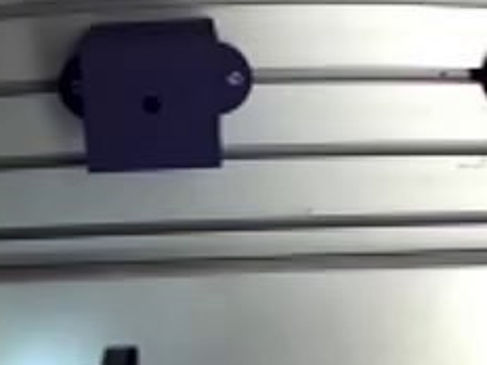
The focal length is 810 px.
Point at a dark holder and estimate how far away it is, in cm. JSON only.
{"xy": [154, 80], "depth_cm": 42.3}
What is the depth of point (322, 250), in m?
0.542
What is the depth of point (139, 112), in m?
0.430
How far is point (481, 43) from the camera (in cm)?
48.0
